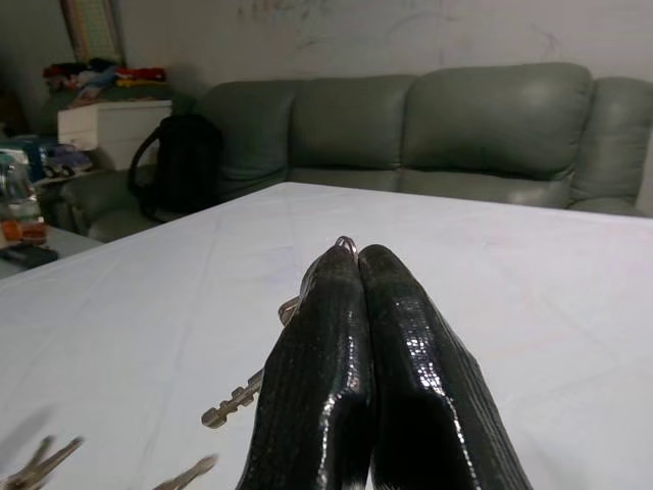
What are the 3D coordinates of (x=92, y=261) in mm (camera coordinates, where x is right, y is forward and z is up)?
(-299, 525, -27)

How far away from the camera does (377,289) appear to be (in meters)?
0.074

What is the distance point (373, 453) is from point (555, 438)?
0.780 feet

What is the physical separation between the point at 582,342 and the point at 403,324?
0.335 m

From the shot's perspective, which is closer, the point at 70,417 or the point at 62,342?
the point at 70,417

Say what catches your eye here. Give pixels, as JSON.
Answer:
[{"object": "keys", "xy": [246, 392]}]

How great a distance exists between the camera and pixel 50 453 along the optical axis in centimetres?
24.6

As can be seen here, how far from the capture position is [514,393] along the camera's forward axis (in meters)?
0.281

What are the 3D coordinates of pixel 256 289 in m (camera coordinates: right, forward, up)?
(-0.075, 0.437, -0.052)

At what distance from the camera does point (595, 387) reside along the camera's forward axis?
11.20 inches

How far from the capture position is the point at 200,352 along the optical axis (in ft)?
1.102

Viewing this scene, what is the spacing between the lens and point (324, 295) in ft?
0.232

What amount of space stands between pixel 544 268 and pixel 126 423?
42.2cm

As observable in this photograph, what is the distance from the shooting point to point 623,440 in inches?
9.58

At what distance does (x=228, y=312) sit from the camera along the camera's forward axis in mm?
395

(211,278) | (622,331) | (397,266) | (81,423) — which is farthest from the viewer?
(211,278)

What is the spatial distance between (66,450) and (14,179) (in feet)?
4.587

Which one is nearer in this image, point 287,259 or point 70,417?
point 70,417
